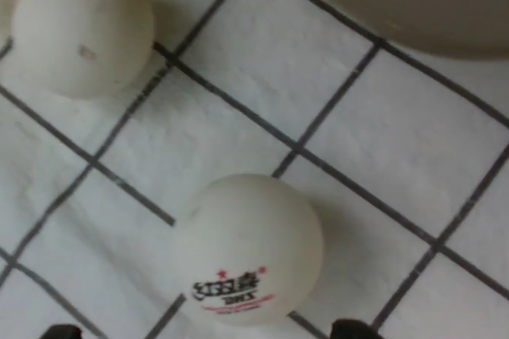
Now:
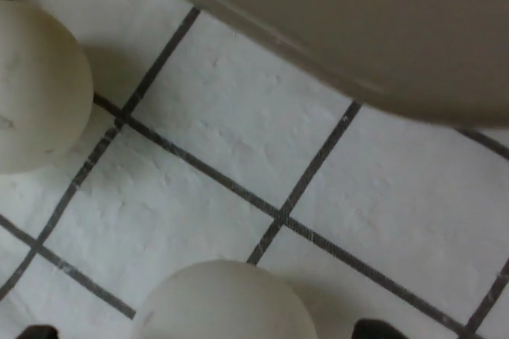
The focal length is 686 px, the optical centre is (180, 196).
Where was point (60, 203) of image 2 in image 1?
[115, 128]
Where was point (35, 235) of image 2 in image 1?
[92, 152]
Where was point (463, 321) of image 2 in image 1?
[435, 235]
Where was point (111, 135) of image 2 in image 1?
[162, 74]
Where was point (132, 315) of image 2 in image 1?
[171, 221]
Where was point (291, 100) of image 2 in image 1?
[312, 54]
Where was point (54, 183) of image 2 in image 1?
[110, 111]
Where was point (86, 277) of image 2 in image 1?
[135, 188]
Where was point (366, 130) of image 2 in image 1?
[372, 80]
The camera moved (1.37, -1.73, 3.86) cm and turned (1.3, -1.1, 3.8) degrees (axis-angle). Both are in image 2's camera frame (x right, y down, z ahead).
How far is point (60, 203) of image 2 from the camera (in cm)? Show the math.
In image 1: (115, 128)
Lens distortion: small
Corrected for the turn = (115, 128) rotated by (-1.3, 1.1, -3.8) degrees = (125, 148)
Disparity in x = 125 − 60 = 65 px
Pixels from centre = 125 − 180 = -55 px
Depth = (focal length × move right − pixels from centre × move ahead) ÷ disparity = (686 × 1.37 − (-55) × 3.86) ÷ 65 = (939.82 − (-212.3)) ÷ 65 = 1152.12 ÷ 65 = 17.7 cm
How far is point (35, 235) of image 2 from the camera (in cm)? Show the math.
In image 1: (92, 152)
Lens distortion: small
Corrected for the turn = (92, 152) rotated by (-1.3, 1.1, -3.8) degrees = (103, 173)
Disparity in x = 103 − 35 = 68 px
Pixels from centre = 103 − 180 = -77 px
Depth = (focal length × move right − pixels from centre × move ahead) ÷ disparity = (686 × 1.37 − (-77) × 3.86) ÷ 68 = (939.82 − (-297.22)) ÷ 68 = 1237.04 ÷ 68 = 18.2 cm
